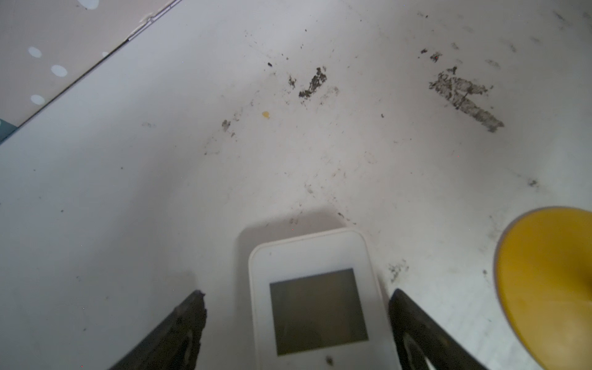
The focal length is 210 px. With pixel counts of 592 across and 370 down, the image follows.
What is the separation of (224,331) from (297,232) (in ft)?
0.186

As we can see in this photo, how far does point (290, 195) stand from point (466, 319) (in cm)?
9.8

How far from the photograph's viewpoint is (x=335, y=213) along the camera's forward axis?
11.3cm

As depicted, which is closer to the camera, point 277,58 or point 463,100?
point 463,100

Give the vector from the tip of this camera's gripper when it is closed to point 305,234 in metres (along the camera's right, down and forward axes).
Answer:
(0.006, -0.024, 0.016)

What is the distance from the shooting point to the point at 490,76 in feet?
0.422

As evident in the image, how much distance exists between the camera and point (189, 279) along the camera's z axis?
11.0cm

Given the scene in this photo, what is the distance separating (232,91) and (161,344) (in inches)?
5.15

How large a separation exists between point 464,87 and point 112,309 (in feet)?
0.763

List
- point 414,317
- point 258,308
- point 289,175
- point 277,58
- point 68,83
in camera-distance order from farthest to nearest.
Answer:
point 68,83
point 277,58
point 289,175
point 258,308
point 414,317

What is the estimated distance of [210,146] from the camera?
0.433ft

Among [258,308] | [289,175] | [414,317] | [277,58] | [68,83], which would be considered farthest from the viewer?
[68,83]

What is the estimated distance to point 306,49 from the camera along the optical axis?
0.148 m

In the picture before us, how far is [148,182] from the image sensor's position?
0.128m

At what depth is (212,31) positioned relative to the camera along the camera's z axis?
0.162 metres

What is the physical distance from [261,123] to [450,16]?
150mm

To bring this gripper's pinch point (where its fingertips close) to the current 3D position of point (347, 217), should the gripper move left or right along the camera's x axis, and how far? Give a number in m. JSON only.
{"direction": "right", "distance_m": 0.029}

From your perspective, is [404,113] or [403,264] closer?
[403,264]

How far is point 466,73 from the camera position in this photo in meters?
0.131

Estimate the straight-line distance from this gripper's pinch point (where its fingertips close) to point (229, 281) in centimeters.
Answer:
3.5

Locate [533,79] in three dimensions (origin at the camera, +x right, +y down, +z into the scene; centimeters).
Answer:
(14.4, -5.7, 12.5)

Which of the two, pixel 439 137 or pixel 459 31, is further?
pixel 459 31

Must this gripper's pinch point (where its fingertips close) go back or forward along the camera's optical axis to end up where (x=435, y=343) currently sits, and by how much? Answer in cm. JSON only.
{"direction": "back", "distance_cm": 2.9}

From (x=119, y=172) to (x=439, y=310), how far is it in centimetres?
19.2

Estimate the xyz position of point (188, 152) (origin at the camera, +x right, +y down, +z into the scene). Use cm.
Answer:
(-6.7, -1.7, 13.2)

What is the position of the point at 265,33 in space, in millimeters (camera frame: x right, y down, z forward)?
(-22, -103, 156)

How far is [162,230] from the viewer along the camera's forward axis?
11.9cm
